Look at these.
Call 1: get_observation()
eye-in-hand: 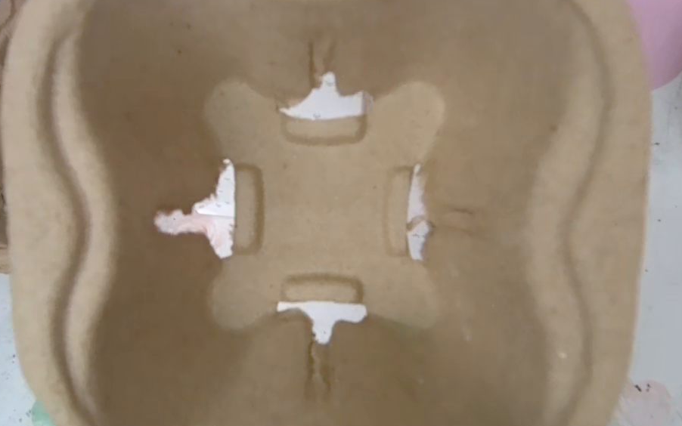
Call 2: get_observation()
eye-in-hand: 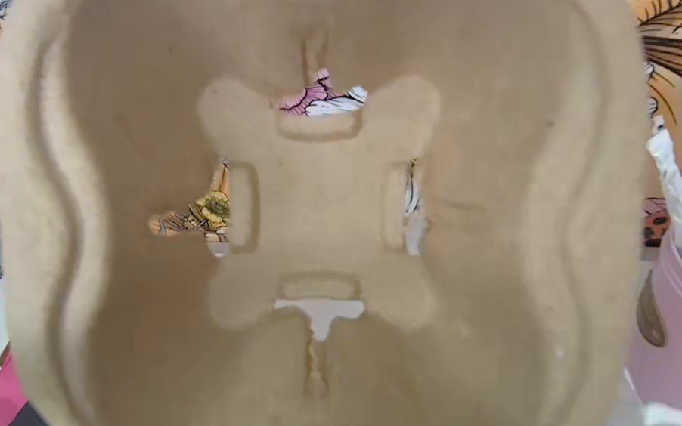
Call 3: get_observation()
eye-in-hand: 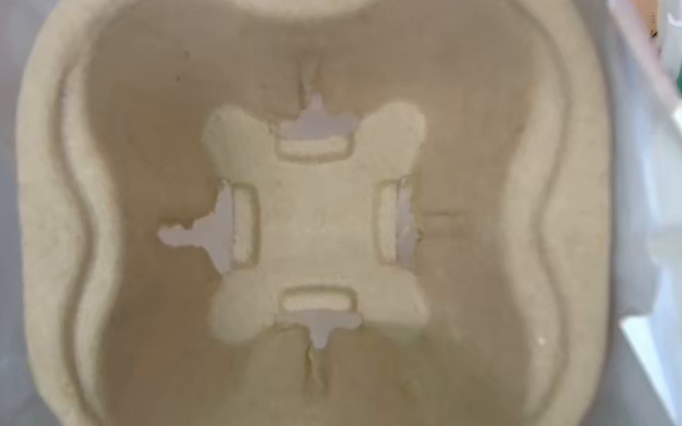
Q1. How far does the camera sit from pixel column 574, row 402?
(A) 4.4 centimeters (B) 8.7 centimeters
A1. (B)

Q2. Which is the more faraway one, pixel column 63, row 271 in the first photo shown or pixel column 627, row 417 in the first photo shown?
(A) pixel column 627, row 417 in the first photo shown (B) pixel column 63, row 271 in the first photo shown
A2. (A)

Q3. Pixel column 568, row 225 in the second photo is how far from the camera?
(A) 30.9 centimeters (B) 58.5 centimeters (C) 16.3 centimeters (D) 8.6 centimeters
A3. (D)

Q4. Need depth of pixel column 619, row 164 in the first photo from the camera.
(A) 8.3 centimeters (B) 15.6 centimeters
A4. (A)

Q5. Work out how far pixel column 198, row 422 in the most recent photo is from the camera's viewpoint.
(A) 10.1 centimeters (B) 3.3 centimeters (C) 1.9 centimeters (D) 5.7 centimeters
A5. (A)

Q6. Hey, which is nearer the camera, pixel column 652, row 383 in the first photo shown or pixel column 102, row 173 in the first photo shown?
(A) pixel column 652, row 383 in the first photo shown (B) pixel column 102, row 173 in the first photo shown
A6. (B)

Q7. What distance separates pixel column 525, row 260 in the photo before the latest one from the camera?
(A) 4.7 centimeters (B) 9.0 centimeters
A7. (B)

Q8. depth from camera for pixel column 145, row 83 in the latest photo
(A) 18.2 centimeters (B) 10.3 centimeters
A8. (B)

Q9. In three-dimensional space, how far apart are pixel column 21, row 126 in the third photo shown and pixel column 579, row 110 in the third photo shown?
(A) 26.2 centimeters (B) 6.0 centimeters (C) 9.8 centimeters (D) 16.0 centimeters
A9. (C)

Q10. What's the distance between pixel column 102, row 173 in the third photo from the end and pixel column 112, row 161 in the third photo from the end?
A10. 0.3 centimeters

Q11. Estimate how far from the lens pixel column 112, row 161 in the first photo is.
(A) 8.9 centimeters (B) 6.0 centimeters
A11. (A)

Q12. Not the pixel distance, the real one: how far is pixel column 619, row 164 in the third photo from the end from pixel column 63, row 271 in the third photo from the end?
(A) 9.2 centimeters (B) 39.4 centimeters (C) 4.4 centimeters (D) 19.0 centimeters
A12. (A)

